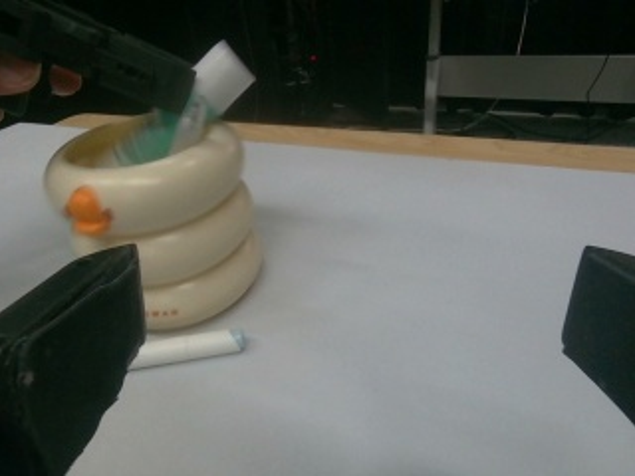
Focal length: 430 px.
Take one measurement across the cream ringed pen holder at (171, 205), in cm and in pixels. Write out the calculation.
Physical size ≈ 12.2 cm
Edge pixels: (133, 120), (181, 325)
Size in the image = √((181 - 133)² + (325 - 120)²) = 211 px
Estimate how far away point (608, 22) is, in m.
1.574
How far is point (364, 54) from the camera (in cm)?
179.0
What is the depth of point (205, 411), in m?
0.201
